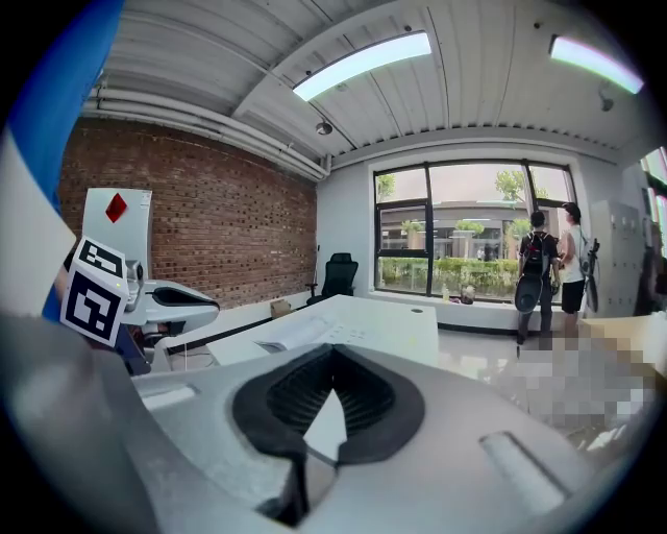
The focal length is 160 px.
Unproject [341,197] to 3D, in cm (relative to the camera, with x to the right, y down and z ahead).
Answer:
(10.6, -127.8, 278.7)

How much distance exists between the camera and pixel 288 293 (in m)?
2.597

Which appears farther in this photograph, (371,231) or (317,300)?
(371,231)

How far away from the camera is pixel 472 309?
170.4cm

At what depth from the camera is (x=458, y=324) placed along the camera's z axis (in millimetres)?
1811

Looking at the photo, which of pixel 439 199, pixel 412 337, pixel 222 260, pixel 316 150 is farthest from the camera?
pixel 316 150

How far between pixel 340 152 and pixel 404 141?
3.796 ft

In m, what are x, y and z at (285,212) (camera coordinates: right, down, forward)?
(-0.831, -0.887, 2.440)

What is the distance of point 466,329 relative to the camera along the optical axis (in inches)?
68.56

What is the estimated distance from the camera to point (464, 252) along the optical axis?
199.2cm

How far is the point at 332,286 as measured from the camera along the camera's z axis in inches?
91.95

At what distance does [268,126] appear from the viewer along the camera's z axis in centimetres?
171.5

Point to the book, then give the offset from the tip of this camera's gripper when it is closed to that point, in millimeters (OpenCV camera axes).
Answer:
(296,330), offset (-132, 174, 420)

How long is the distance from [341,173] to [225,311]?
117.05 inches

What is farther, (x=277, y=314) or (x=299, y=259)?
(x=299, y=259)

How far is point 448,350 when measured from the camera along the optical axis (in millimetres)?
1435

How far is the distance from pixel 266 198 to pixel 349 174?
156.1 centimetres

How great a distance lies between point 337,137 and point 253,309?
292.3cm
